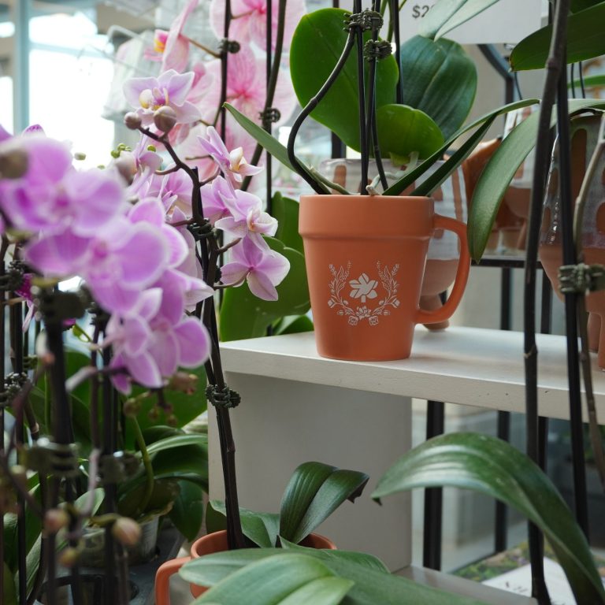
I'd like the real length of the terracotta pot near 591,221, please.
Answer: 18.7 cm
In this image, which is closer: the terracotta mug near 209,549 or the black plant clip near 53,458?
Answer: the black plant clip
Would you mind estimating how wide the black plant clip near 53,458 is?
Answer: 1.7 cm
How long does the terracotta mug near 209,549 measure from end to end?
Answer: 12.8 cm
From the terracotta mug near 209,549, how far is the black plant clip near 53,458?
Answer: 27.1 cm
How much distance separates the camera from the glossy leaf near 332,560?
Answer: 72.4 cm
Estimate the physical length of the black plant clip near 53,458 from the picture.
Answer: 2.7 cm
